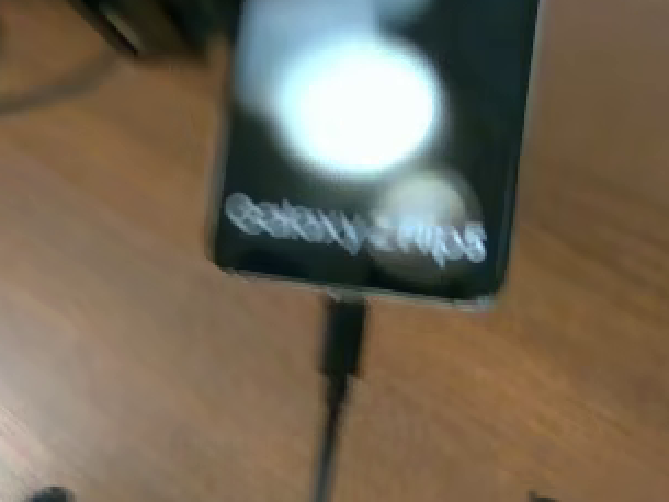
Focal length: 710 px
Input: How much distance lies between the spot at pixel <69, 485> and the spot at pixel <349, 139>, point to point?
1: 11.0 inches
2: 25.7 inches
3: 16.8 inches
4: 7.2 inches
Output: 1
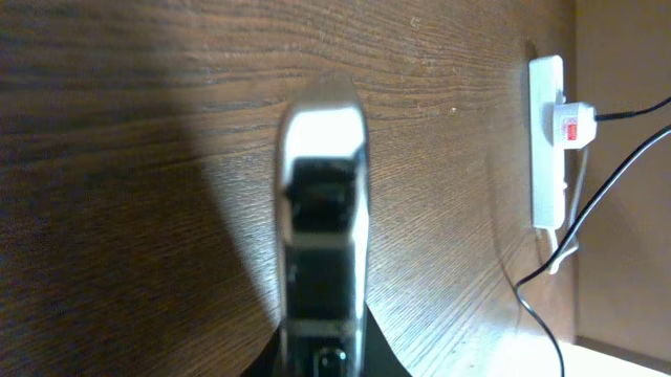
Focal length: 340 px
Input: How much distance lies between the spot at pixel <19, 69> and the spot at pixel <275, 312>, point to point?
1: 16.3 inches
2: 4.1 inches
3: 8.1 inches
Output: 2
